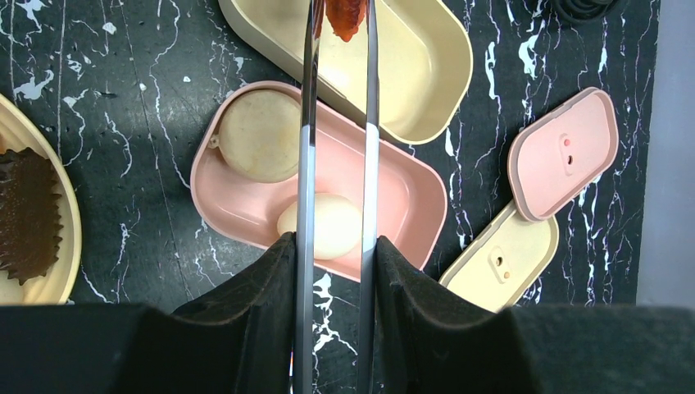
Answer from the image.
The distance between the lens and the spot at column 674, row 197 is forty-nine centimetres.
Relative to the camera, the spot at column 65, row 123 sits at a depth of twenty-one centimetres.
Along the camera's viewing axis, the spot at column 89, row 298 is twenty-three centimetres out.
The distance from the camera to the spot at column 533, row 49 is thirty-six centimetres.
